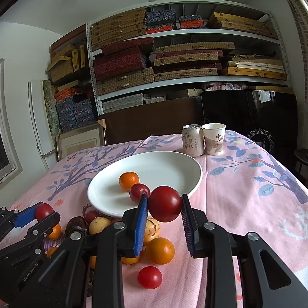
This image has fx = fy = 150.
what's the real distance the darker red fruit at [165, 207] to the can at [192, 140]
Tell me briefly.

Just about 325 millimetres.

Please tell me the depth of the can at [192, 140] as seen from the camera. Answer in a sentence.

That's 405 millimetres.

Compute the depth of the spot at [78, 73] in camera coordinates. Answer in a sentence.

It's about 1291 millimetres away.

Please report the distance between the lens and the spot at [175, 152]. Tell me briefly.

Estimated at 398 millimetres.

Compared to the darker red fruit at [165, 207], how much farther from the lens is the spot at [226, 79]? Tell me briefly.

Roughly 908 millimetres.

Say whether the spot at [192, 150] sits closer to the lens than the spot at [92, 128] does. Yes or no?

yes

